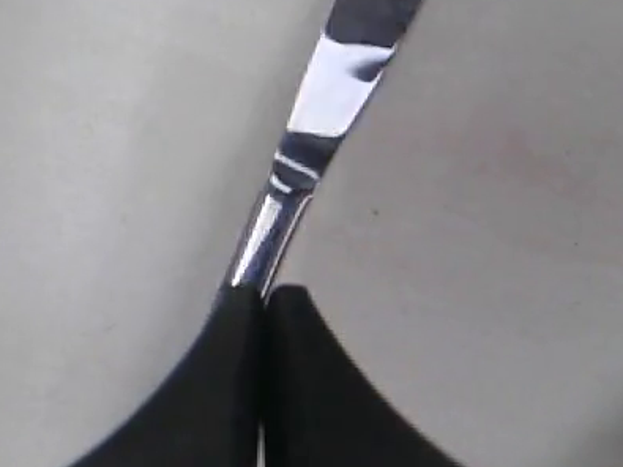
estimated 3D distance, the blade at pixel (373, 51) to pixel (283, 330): 8 centimeters
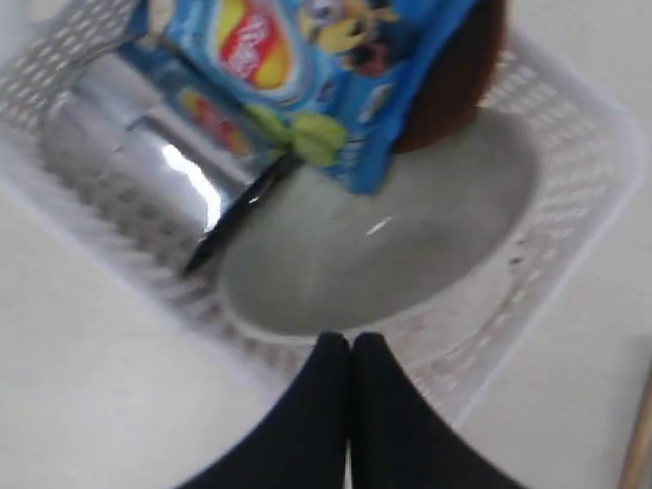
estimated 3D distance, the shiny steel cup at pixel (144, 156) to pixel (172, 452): 14 centimeters
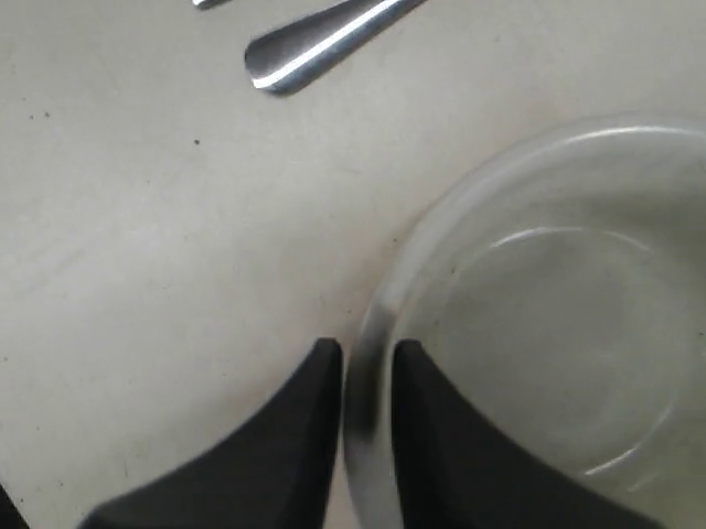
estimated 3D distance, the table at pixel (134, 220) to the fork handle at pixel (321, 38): 8 centimeters
